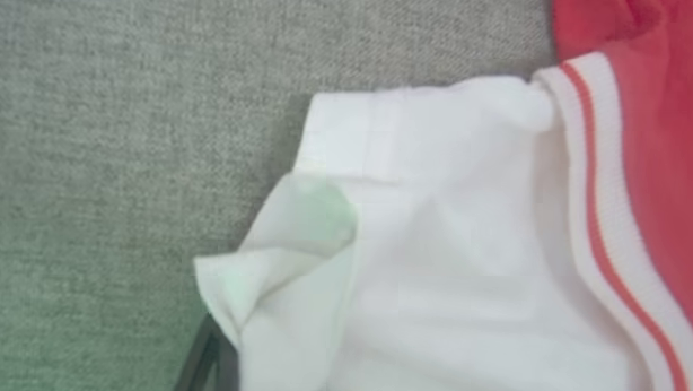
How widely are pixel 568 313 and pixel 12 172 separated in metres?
0.112

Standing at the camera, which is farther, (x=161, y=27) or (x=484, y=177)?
(x=484, y=177)

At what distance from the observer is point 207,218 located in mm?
102

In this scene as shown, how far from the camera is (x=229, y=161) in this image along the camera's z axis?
0.344ft

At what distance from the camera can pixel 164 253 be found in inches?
3.86

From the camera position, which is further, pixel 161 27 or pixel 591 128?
pixel 591 128

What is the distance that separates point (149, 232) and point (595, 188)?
3.72 inches

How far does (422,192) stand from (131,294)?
0.200 feet

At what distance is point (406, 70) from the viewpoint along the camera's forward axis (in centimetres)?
12.4

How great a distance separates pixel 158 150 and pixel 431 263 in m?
0.057

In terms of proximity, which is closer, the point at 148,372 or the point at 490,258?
the point at 148,372

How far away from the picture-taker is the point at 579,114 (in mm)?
130

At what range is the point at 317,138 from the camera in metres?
0.111

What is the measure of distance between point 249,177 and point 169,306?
2.9 centimetres

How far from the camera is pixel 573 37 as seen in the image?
0.147 metres

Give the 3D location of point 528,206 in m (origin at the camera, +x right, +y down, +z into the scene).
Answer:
(0.040, 0.003, 0.131)

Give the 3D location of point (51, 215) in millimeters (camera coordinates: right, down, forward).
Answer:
(-51, 3, 89)

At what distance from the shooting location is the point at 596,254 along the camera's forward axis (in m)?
0.125

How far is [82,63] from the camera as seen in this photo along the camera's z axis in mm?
93

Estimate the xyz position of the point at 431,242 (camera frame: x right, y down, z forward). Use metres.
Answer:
(0.017, 0.010, 0.116)
